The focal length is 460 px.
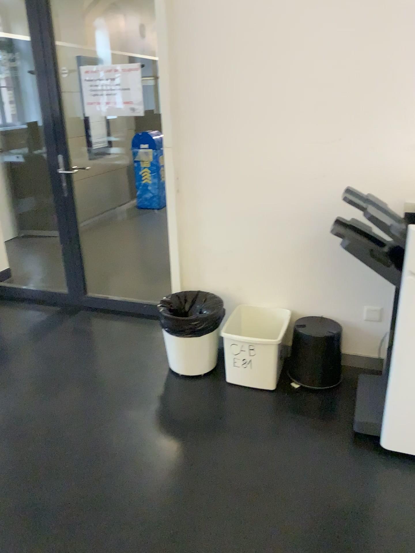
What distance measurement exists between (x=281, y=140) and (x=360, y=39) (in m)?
0.57

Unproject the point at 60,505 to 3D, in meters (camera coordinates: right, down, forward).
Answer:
(-0.57, 0.91, 1.79)

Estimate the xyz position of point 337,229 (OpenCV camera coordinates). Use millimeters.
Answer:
(542, -172, 1909)

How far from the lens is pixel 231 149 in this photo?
2463 millimetres

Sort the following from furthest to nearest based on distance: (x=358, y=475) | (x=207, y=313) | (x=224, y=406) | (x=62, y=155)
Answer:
(x=62, y=155), (x=207, y=313), (x=224, y=406), (x=358, y=475)

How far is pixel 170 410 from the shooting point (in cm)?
233

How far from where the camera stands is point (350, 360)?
2.63 metres

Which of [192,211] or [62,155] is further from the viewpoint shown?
[62,155]

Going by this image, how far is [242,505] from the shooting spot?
1.76 m

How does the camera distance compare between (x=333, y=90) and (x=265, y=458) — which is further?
(x=333, y=90)

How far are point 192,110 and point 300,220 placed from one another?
0.83 m

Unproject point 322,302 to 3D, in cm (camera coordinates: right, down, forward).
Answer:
(65, 18, 260)

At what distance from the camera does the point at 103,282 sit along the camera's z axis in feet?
13.1

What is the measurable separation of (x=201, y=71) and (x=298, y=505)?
2.06 m

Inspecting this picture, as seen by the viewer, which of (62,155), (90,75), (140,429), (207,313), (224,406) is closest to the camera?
(140,429)

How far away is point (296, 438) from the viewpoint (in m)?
2.11

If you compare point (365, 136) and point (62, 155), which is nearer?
point (365, 136)

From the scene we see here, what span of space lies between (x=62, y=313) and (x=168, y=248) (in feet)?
3.81

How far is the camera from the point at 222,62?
7.64ft

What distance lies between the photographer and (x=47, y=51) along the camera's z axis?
294cm

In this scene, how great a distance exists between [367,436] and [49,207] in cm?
269

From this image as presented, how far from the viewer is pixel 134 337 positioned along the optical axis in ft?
10.1

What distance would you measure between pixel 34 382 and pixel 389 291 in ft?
6.55
